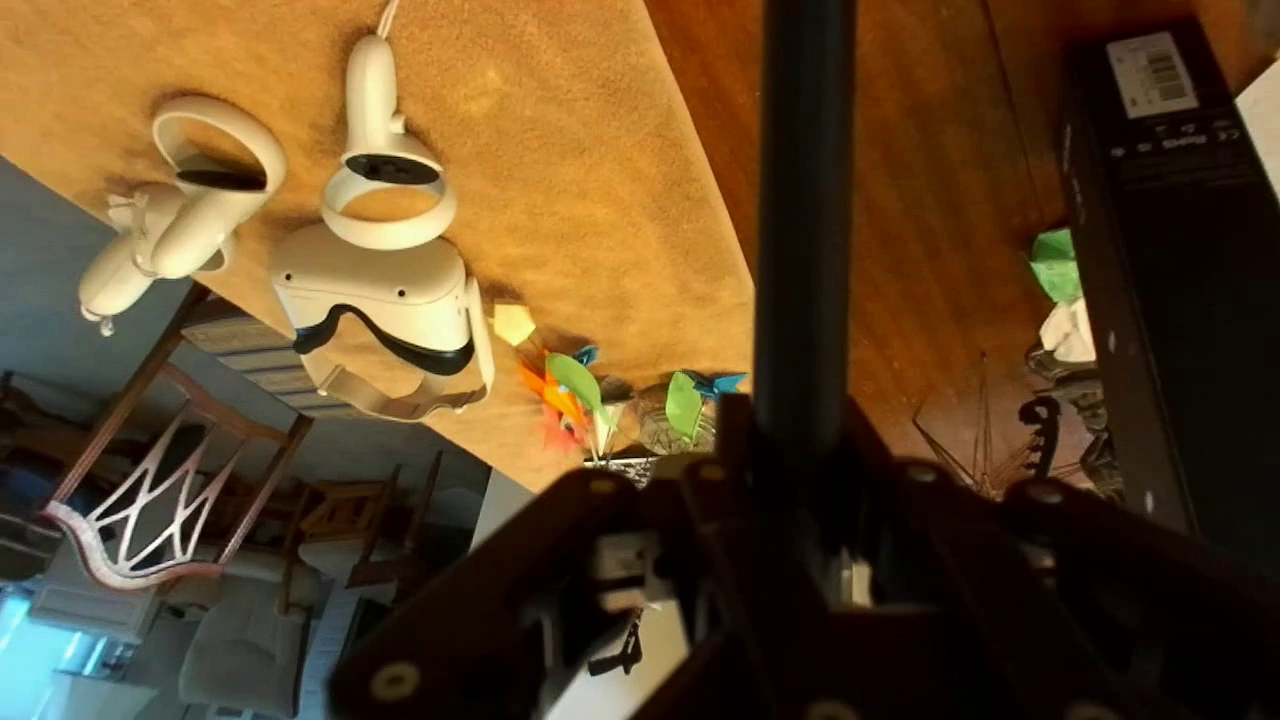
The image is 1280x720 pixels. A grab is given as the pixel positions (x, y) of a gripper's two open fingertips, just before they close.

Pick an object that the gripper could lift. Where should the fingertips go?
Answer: [[128, 215], [235, 267]]

